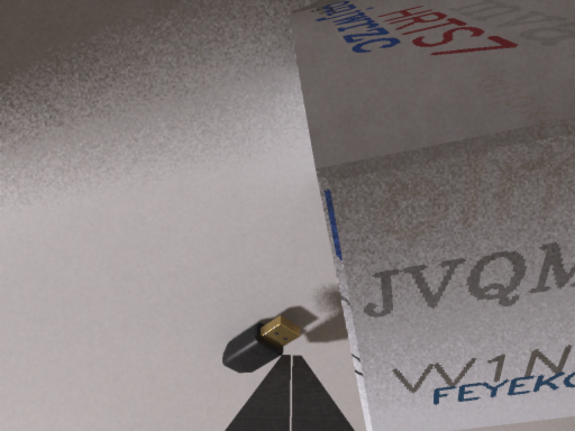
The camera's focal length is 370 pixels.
**Question:** How far is the box at (448, 202) from where the picture was taken? Reply in plain English.
**Answer:** The distance between the lens and the box at (448, 202) is 2.9 cm.

**Question:** i need the depth for the plug at (259, 345)
Reply in plain English.
**Answer:** Measured from the camera, the plug at (259, 345) is 15.1 cm away.

**Question:** How far back from the lens is the spot at pixel (310, 26)? Reply in plain English.
**Answer:** The estimated depth of the spot at pixel (310, 26) from the camera is 7.1 cm.

